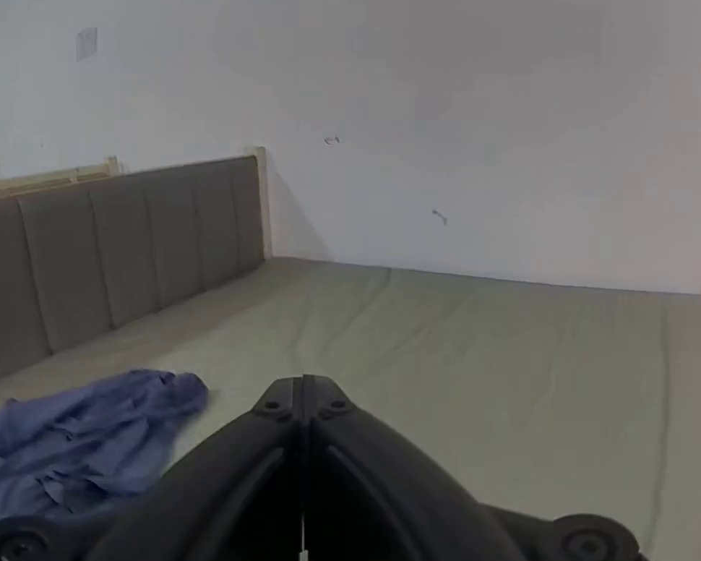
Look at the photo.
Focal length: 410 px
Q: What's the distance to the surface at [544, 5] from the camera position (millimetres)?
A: It's about 824 mm away.
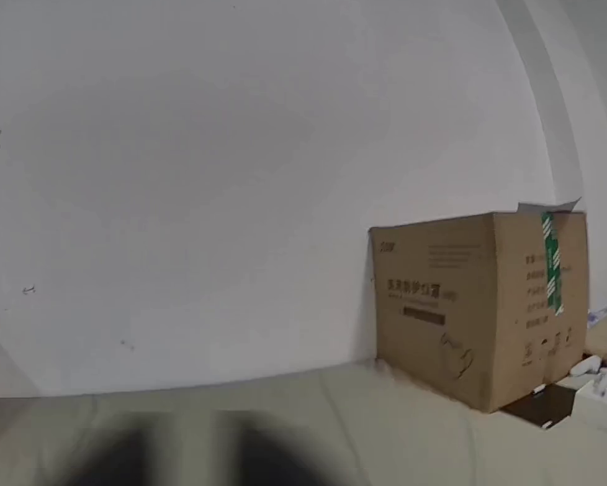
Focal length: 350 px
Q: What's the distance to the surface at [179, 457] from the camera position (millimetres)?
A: It's about 645 mm away.
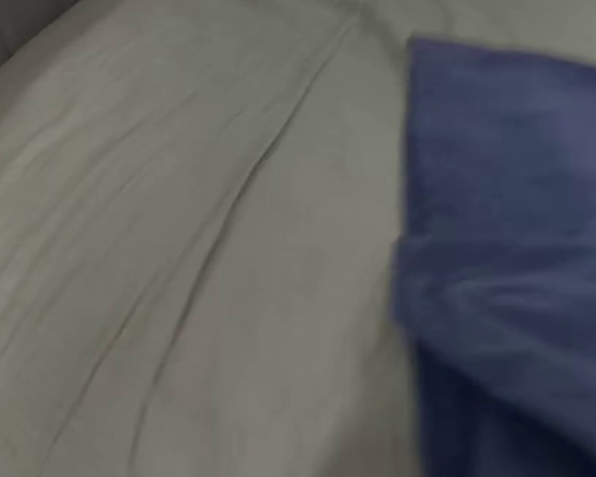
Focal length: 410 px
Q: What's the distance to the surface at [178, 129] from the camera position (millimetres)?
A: It's about 243 mm away.
